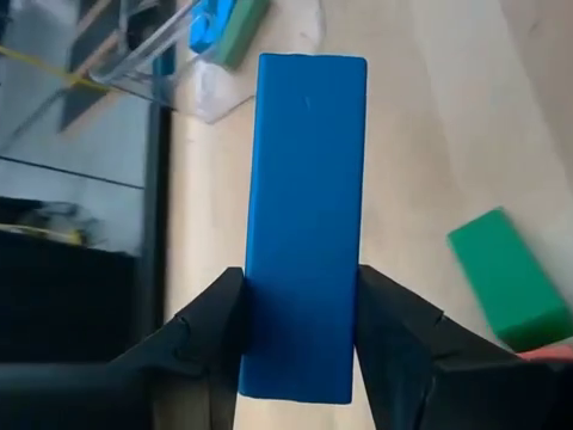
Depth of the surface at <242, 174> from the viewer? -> The distance from the camera to the surface at <242, 174> is 12.5 inches.
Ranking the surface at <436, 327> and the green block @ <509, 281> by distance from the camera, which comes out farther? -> When the surface at <436, 327> and the green block @ <509, 281> are compared by camera distance, the farther is the green block @ <509, 281>.
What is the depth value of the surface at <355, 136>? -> Looking through the camera, the surface at <355, 136> is about 3.9 inches away.
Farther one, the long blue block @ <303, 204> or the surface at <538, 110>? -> When the long blue block @ <303, 204> and the surface at <538, 110> are compared by camera distance, the farther is the surface at <538, 110>.
